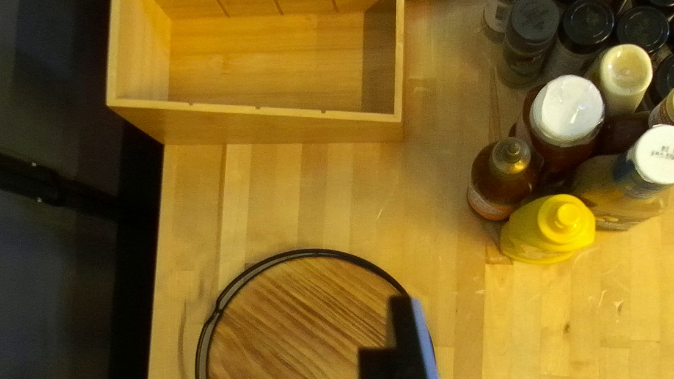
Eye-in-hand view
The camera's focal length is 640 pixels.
Q: Looking at the picture, what's the actual width of the white cap seen at (569, 102)?
A: Around 2.1 inches, I'd say.
Q: Could you estimate how far the wooden box seen at (255, 58) is from the camera?
A: Around 27.6 inches.
